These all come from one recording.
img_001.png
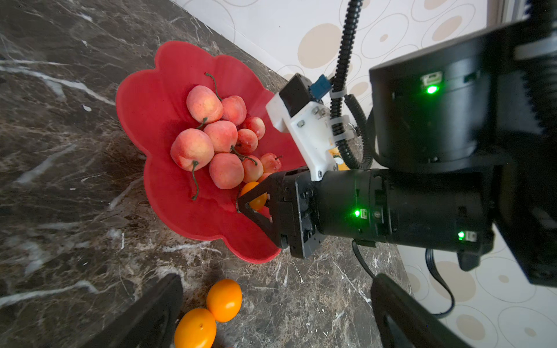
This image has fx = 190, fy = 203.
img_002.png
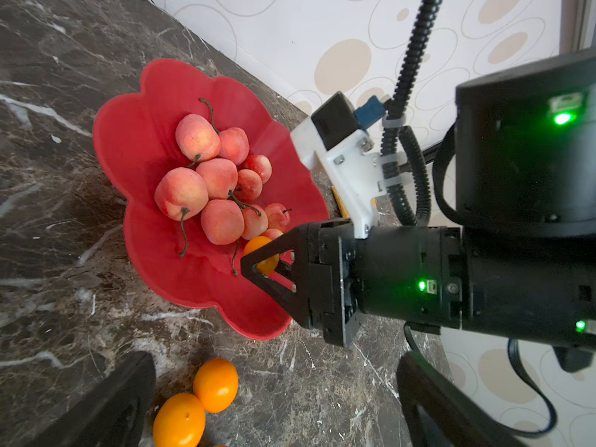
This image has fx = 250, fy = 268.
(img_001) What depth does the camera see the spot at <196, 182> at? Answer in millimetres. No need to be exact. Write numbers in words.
Two hundred five millimetres.
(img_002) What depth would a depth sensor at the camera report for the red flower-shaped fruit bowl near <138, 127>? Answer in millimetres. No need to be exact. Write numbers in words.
One hundred eighty-five millimetres.
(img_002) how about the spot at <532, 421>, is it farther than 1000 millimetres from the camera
No.
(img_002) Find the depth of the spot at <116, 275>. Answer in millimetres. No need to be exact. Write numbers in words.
One hundred seventy-three millimetres.
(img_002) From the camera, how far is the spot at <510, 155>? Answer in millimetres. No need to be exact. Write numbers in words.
One hundred seven millimetres.
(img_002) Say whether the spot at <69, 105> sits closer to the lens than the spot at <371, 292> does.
No.
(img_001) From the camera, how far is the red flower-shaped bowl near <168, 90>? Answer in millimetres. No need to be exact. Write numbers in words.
Two hundred ten millimetres.
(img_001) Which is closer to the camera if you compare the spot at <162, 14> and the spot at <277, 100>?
The spot at <277, 100>.
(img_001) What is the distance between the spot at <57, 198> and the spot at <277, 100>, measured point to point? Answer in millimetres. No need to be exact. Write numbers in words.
One hundred ninety-two millimetres.
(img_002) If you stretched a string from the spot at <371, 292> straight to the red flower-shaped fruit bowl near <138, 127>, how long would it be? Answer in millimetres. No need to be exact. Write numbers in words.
Two hundred four millimetres.
